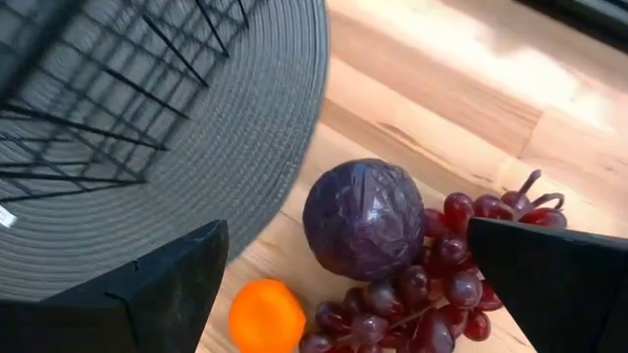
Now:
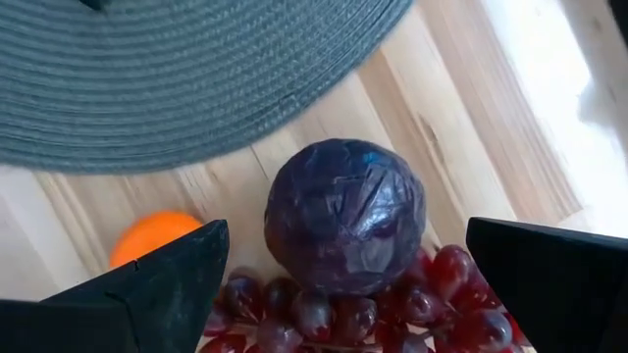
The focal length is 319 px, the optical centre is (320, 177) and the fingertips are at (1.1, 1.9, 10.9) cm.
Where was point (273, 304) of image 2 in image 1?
[355, 310]
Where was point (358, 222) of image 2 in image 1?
[362, 213]
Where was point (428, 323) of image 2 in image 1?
[467, 259]
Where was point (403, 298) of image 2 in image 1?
[439, 252]
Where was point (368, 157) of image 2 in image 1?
[350, 170]
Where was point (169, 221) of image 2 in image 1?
[251, 290]
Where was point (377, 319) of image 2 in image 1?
[428, 276]
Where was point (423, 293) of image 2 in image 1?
[450, 240]
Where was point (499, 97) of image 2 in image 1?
[425, 75]
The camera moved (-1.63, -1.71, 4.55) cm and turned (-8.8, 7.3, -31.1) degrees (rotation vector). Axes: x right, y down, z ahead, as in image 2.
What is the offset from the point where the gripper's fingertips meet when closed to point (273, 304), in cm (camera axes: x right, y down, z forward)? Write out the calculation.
Match in image 1: (355, 310)
Lens distortion: small
Without the rotation = (355, 310) rotated by (8.8, -7.3, 31.1) degrees = (258, 247)
Shift in y = 247 - 304 = -57 px
Pixels from centre = 247 - 177 = 70 px
Depth = (focal length × move down - pixels from centre × move ahead) / shift = (319 × (-1.71) - 70 × 4.55) / (-57) = (-545.49 - 318.5) / (-57) = -863.99 / (-57) = 15.2 cm
Right of the camera = (x - centre x) × depth / focal length = (273 - 320) × 15.2 / 319 = -2.2 cm
Down from the camera = (y - centre y) × depth / focal length = (304 - 177) × 15.2 / 319 = 6.1 cm
Offset = (right, down, depth) - fingertips = (-2.2, 6.1, 15.2) - (1.1, 1.9, 10.9) = (-3.3, 4.2, 4.3) cm
Would closing now pinch that exact spot? no
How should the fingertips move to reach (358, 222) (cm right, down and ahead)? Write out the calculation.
Match in image 1: (362, 213)
Lens distortion: small
Without the rotation = (362, 213) rotated by (8.8, -7.3, 31.1) degrees = (311, 172)
Shift in y = 172 - 222 = -50 px
Pixels from centre = 172 - 177 = -5 px
Depth = (focal length × move down - pixels from centre × move ahead) / shift = (319 × (-1.71) - (-5) × 4.55) / (-50) = (-545.49 - (-22.75)) / (-50) = -522.74 / (-50) = 10.5 cm
Right of the camera = (x - centre x) × depth / focal length = (358 - 320) × 10.5 / 319 = 1.3 cm
Down from the camera = (y - centre y) × depth / focal length = (222 - 177) × 10.5 / 319 = 1.5 cm
Offset = (right, down, depth) - fingertips = (1.3, 1.5, 10.5) - (1.1, 1.9, 10.9) = (0.2, -0.4, -0.4) cm
Would closing now pinch that exact spot? yes
